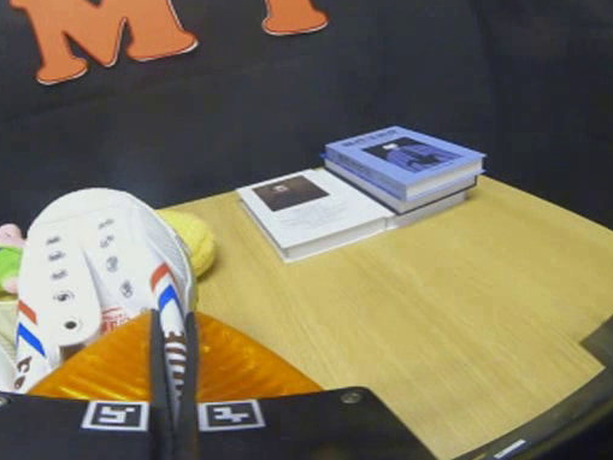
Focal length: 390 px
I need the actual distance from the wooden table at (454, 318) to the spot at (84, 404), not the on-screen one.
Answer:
41.2 centimetres or so.
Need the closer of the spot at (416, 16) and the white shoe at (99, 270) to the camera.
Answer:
The white shoe at (99, 270) is closer to the camera.
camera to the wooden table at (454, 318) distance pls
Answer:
Close to 41.5 centimetres.
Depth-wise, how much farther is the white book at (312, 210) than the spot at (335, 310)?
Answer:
by 18.1 centimetres
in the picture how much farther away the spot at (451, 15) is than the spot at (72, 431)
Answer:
Estimated 86.5 centimetres.
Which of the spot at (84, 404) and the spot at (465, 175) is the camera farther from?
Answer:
The spot at (465, 175), by depth.
